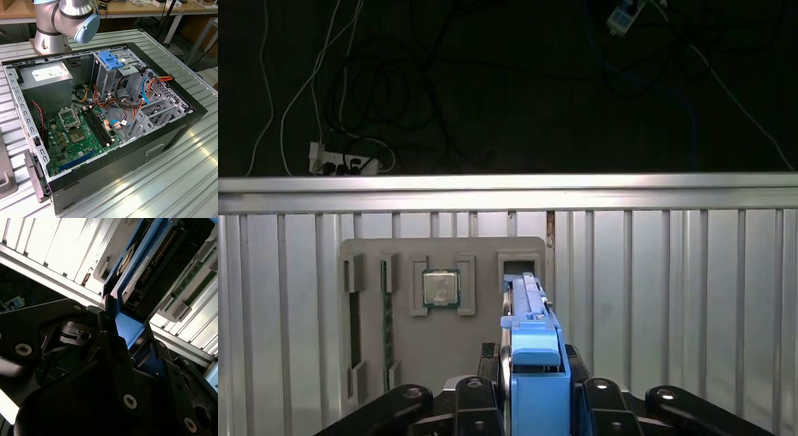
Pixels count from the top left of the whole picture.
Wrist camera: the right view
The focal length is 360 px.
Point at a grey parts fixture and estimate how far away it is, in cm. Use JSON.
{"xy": [399, 341], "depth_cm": 36.4}
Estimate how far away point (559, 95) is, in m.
1.190
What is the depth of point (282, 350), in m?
0.372
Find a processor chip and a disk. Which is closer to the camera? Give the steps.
Processor chip: pixel (440, 289), depth ≈ 35.0 cm
Disk: pixel (531, 350), depth ≈ 12.8 cm
Compare the depths: 12.8 < 35.0
Answer: disk
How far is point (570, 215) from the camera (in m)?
0.372
